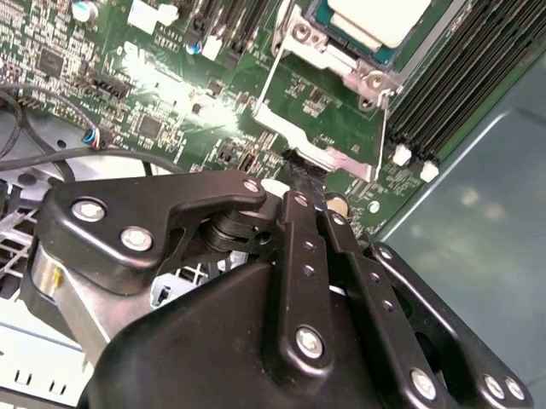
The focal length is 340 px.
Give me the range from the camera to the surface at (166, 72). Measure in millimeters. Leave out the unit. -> 181
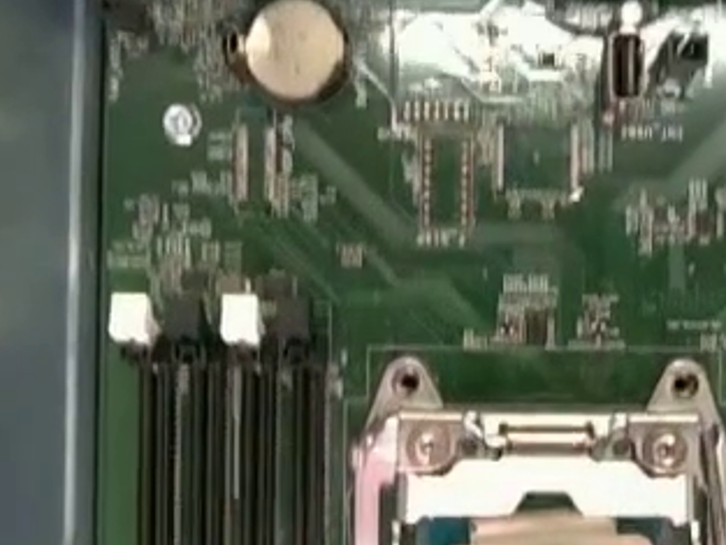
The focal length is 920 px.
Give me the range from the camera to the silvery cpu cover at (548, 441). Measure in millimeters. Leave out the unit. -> 175
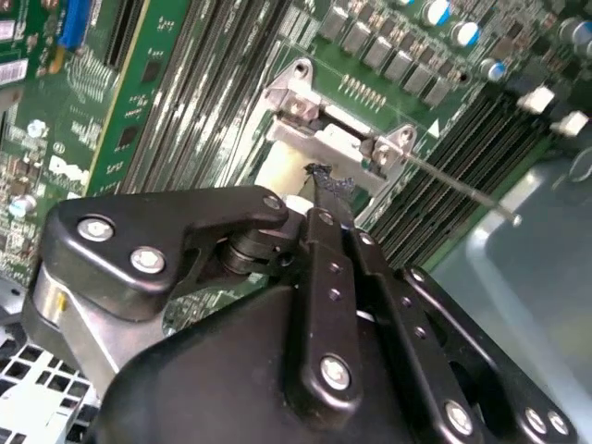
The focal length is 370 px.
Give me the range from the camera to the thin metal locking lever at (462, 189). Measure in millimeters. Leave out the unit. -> 179
